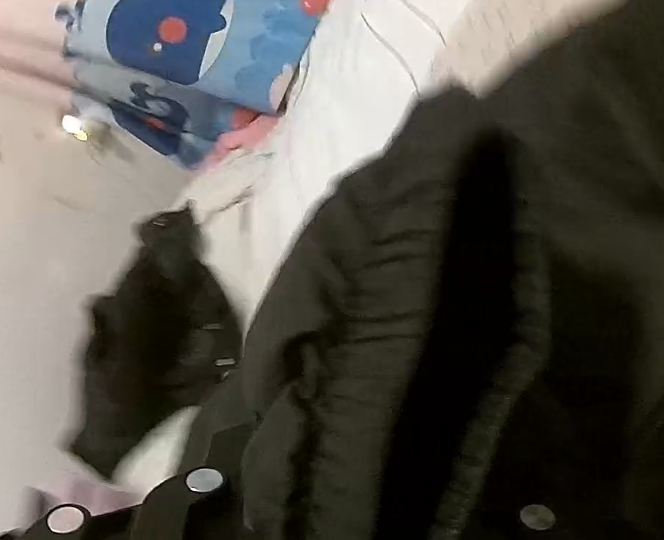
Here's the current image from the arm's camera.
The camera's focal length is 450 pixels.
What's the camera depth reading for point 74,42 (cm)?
73.4 centimetres
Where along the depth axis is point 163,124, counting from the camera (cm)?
97.4 centimetres
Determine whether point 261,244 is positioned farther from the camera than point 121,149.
no
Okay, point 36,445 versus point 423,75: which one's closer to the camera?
point 423,75
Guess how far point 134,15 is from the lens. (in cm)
71.7 centimetres
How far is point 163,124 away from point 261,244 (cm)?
46.2 centimetres
